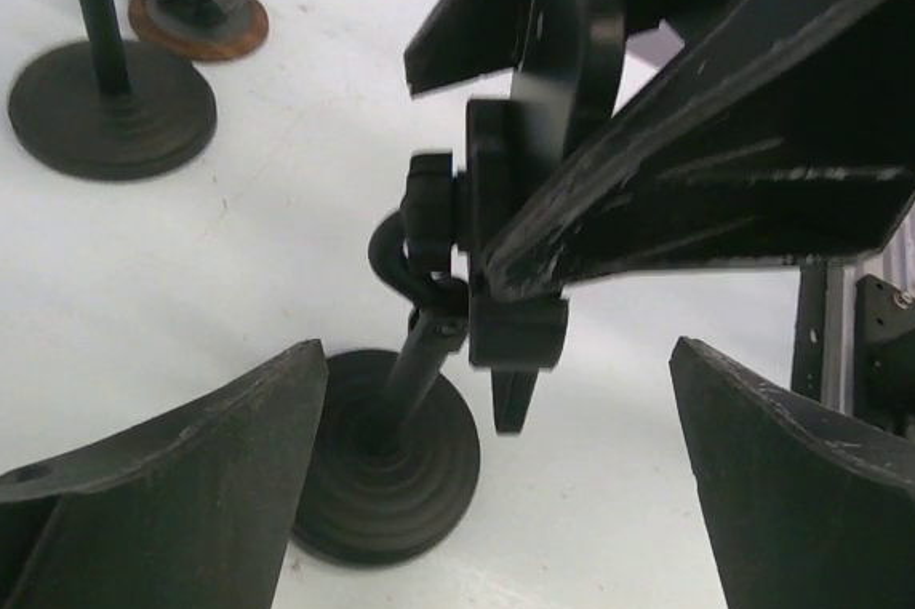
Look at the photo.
* **the brown disc L/R of the fingertips:** left
* **forward gap from the gripper tips along the gripper's axis to the brown disc (cm):** 31.5
